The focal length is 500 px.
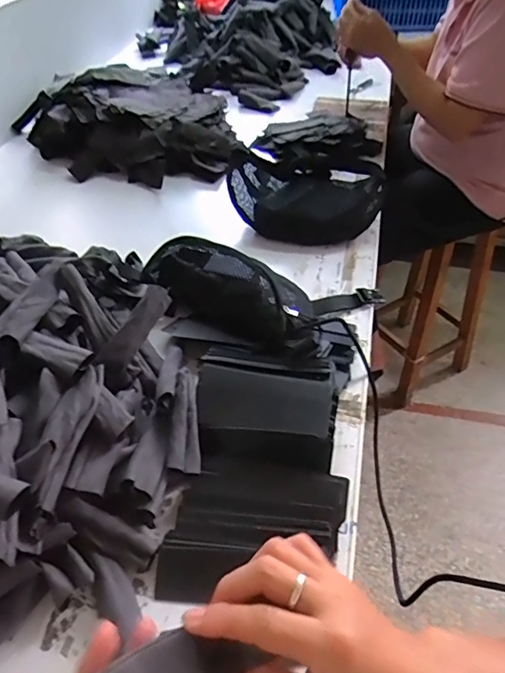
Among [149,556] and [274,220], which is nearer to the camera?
[149,556]

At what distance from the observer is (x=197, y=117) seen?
107.4 centimetres

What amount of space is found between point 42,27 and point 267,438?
131.9cm

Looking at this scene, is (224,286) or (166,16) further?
(166,16)

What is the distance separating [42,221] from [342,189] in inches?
23.68

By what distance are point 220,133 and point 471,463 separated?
112.5cm

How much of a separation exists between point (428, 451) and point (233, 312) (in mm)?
1005

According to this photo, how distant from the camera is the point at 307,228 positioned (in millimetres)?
863

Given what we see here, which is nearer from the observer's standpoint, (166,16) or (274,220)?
(274,220)

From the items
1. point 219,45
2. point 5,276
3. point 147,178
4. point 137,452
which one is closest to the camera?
point 137,452

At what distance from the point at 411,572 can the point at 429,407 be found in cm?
53.4

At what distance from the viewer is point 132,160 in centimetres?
102.2

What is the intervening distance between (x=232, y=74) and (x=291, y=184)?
603mm

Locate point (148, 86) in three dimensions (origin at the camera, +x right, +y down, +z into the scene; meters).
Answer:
(-0.237, -0.569, 1.141)

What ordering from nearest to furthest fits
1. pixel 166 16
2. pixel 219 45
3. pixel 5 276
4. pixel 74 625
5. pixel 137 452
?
1. pixel 74 625
2. pixel 137 452
3. pixel 5 276
4. pixel 219 45
5. pixel 166 16

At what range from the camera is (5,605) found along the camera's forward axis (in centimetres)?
43.5

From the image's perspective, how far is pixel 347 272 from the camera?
0.827 metres

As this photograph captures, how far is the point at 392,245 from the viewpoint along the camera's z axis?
4.036ft

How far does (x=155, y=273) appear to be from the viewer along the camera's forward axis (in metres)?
0.761

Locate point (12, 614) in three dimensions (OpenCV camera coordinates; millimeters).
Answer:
(-209, 242, 437)

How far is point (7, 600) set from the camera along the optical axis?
17.20 inches

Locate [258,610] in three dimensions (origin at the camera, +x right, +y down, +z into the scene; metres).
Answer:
(0.003, 0.153, 0.281)

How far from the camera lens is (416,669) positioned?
28.8 centimetres
